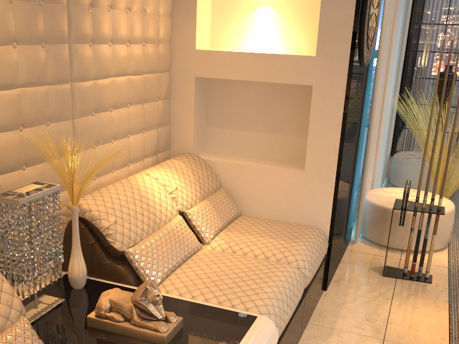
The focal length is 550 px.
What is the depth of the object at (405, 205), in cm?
373.6
